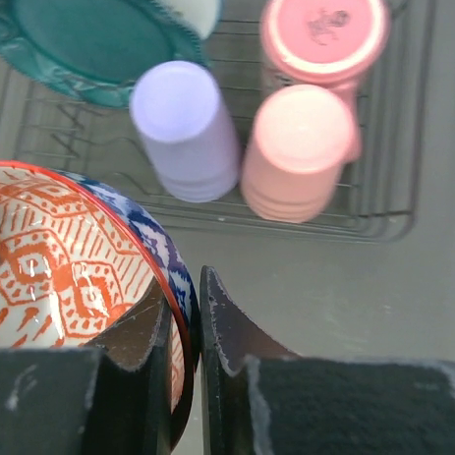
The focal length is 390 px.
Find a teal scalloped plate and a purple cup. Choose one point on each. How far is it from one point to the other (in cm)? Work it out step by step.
Teal scalloped plate: pixel (85, 39), depth: about 32.4 cm
Purple cup: pixel (178, 111), depth: about 25.6 cm
Gap in the image plane: about 11.6 cm
Depth gap = 32.4 - 25.6 = 6.8 cm
Distance = sqrt(gap in the image plane^2 + depth gap^2) = sqrt(11.6^2 + 6.8^2) = 13.4 cm
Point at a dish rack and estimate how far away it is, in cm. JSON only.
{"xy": [1, 115], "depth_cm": 45.1}
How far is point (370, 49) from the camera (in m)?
0.256
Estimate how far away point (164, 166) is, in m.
0.301
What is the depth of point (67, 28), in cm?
31.5
